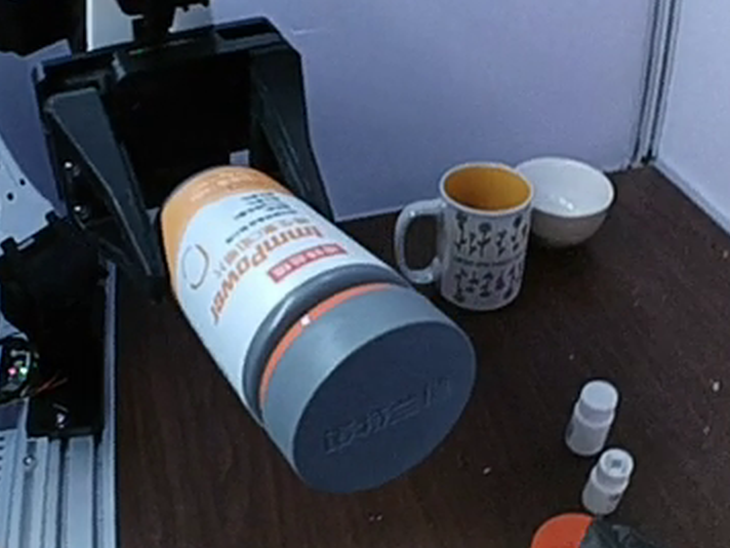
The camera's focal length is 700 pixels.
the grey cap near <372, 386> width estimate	1.8 inches
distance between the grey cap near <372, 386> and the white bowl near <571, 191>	25.6 inches
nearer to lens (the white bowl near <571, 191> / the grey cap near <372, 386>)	The grey cap
